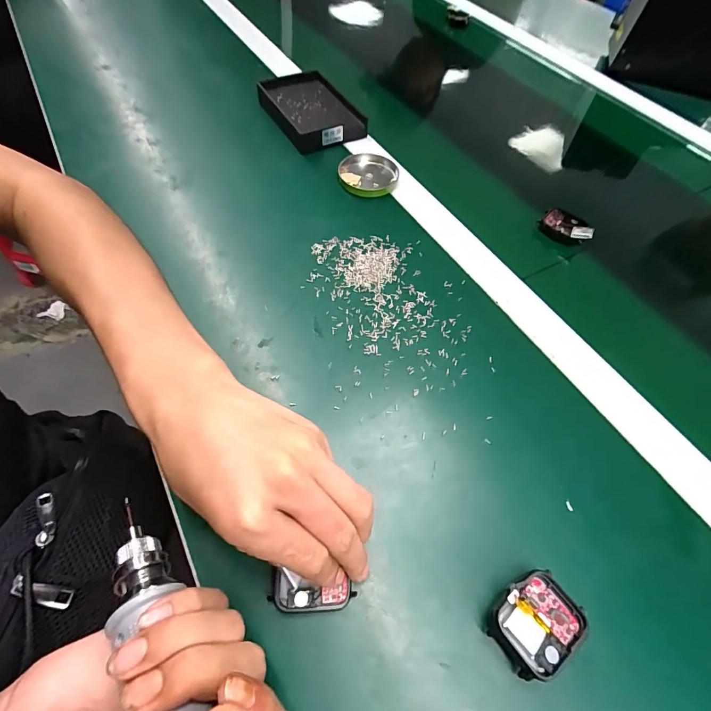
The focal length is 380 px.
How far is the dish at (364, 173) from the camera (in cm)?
41.3
